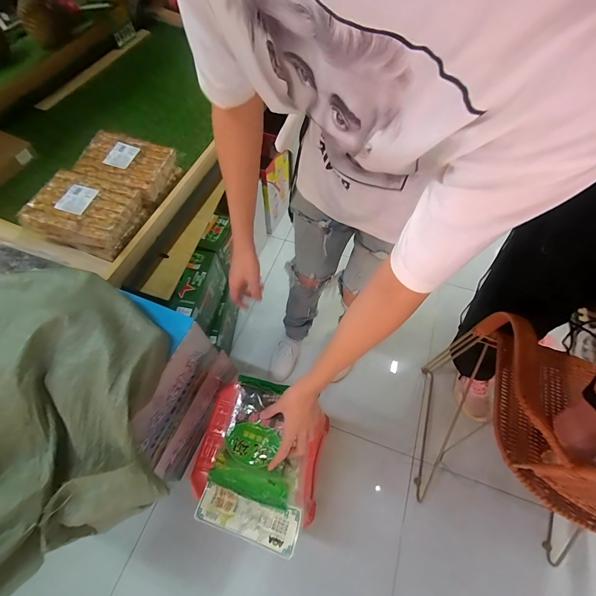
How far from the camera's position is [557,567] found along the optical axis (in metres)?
0.894

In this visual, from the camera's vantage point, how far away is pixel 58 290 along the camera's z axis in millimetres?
545

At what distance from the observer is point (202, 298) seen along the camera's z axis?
3.233ft

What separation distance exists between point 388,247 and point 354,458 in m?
0.827

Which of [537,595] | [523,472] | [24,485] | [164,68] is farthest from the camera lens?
[164,68]

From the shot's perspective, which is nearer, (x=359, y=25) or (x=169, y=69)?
(x=359, y=25)

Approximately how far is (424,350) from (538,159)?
111.5 cm

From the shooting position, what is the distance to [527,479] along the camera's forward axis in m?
0.669

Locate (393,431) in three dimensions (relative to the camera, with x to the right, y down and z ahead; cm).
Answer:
(35.6, 49.9, 112.9)

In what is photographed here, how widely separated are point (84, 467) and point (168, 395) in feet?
0.621

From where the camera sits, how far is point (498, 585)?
35.83 inches

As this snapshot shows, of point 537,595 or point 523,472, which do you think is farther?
point 537,595

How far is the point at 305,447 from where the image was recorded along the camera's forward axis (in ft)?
1.881

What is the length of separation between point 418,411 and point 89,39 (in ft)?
6.034

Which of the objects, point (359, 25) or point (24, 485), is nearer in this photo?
point (359, 25)

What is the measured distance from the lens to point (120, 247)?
0.729 meters

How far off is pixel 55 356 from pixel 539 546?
1.407m

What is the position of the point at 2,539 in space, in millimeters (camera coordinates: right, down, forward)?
(-417, 341, 428)

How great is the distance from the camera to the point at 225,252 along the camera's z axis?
1.108 m

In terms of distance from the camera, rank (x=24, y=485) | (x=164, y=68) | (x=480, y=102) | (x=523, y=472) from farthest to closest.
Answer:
(x=164, y=68), (x=523, y=472), (x=24, y=485), (x=480, y=102)

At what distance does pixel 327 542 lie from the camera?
3.179 feet

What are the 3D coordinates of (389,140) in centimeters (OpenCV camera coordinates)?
(8.6, -14.9, 28.7)

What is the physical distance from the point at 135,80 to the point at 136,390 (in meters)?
1.224
